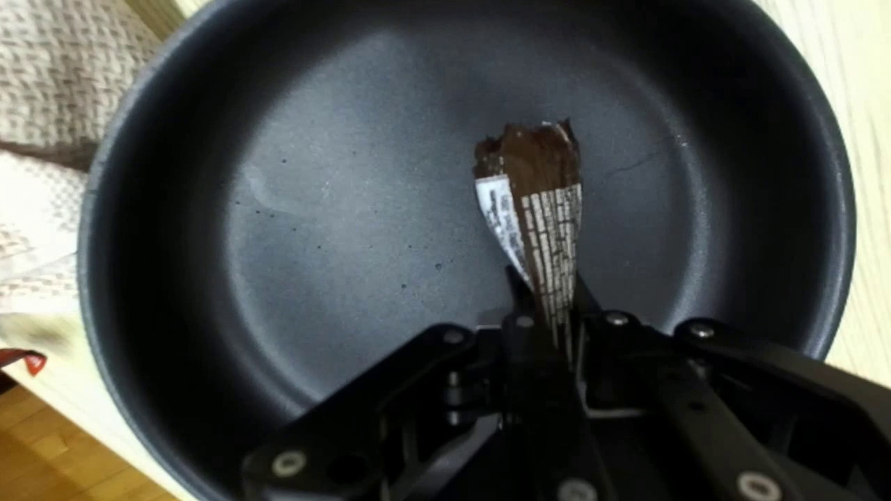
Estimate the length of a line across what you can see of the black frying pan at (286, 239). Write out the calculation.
True size ≈ 25.3 cm
Opposite edges: (80, 284), (827, 105)
Size in the image = √((827 − 80)² + (284 − 105)²) = 768 px
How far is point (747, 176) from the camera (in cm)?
21.3
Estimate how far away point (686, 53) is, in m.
0.183
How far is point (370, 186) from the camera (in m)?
0.225
